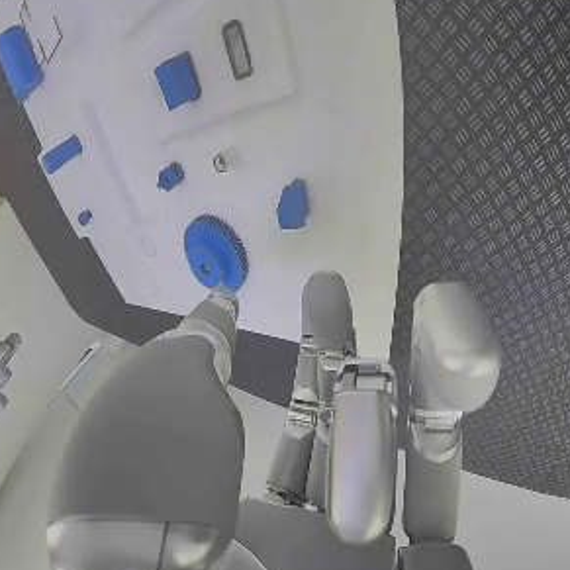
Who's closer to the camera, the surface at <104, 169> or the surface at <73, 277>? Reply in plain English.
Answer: Should be the surface at <104, 169>.
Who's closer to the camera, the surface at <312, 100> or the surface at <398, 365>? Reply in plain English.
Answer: Should be the surface at <312, 100>.
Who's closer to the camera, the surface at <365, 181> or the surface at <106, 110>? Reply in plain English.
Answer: Should be the surface at <365, 181>.
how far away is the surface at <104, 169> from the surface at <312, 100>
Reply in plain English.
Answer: Best guess: 0.189 metres.
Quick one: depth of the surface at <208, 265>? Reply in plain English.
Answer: Estimated at 0.203 metres.
